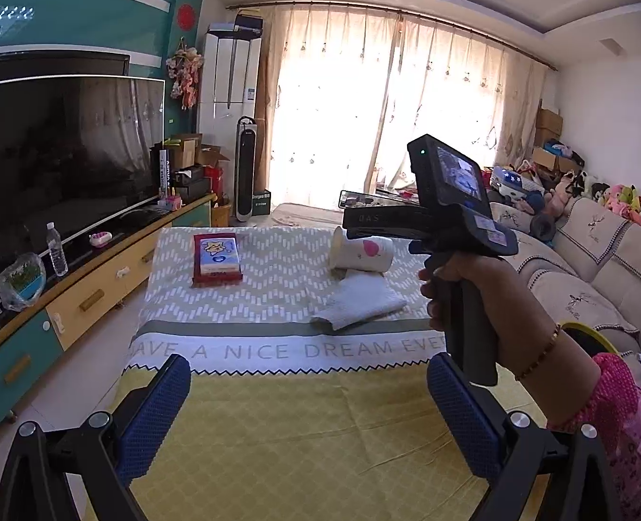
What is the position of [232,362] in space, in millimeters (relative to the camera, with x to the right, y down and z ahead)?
(-81, 94, 249)

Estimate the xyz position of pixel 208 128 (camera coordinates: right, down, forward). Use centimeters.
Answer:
(-93.8, -114.5, 220.1)

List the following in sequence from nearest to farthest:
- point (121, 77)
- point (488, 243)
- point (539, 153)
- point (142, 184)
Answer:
point (488, 243) < point (121, 77) < point (142, 184) < point (539, 153)

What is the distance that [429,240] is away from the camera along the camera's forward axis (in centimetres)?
22.2

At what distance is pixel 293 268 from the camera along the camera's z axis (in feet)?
1.377

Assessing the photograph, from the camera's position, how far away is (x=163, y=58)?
5.415 ft

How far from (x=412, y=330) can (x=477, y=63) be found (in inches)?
122.25

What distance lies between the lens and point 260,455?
0.172 m

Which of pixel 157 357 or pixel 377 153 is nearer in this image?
pixel 157 357

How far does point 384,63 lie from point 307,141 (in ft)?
3.694

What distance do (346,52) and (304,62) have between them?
16.60 inches

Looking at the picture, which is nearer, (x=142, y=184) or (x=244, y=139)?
(x=142, y=184)

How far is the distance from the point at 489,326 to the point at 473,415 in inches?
5.48

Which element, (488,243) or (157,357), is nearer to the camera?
(488,243)

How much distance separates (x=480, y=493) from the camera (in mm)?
146

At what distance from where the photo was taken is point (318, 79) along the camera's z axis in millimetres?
2452

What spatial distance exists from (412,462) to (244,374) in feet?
0.532

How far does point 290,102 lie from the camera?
2.568 metres

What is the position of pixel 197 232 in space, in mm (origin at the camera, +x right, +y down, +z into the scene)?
(-200, -48, 446)

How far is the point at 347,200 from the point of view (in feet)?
8.871

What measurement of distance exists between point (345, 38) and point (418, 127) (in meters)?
1.144

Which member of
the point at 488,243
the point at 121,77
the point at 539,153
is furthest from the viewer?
the point at 539,153

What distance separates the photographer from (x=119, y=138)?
4.281 ft
